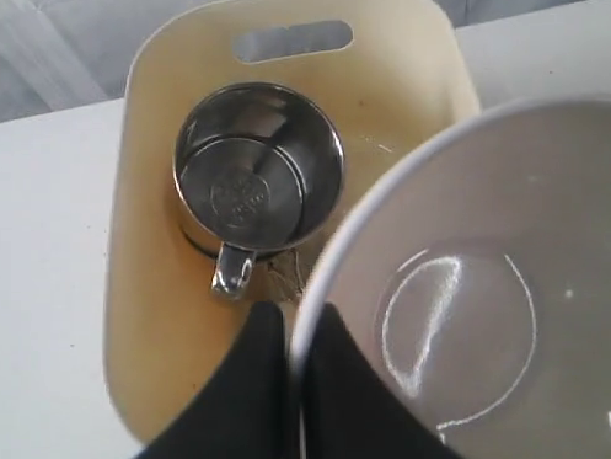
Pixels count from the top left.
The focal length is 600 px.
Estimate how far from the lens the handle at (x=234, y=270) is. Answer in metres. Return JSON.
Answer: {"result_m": 0.307}
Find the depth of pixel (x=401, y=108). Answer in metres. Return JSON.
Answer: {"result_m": 0.410}
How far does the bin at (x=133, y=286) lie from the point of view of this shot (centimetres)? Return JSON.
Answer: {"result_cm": 28.5}
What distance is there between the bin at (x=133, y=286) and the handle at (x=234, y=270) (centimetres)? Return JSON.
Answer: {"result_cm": 5.0}
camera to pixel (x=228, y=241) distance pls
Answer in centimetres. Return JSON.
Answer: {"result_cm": 31.5}
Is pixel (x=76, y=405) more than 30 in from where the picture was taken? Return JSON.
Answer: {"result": false}
